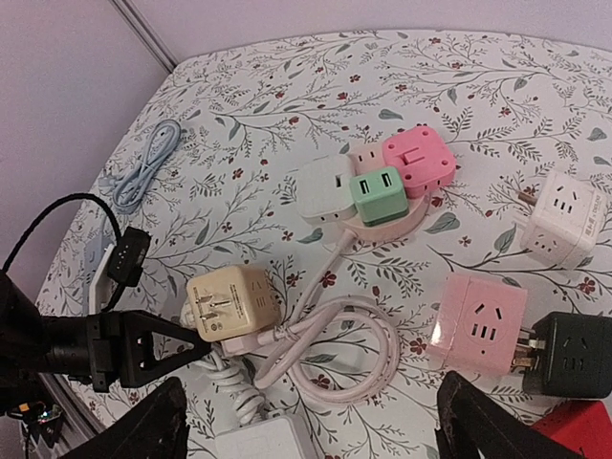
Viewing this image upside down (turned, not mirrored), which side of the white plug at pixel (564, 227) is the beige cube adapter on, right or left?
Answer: right
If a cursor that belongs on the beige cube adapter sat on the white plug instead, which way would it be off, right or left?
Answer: right
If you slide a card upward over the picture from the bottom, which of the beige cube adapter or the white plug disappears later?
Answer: the white plug
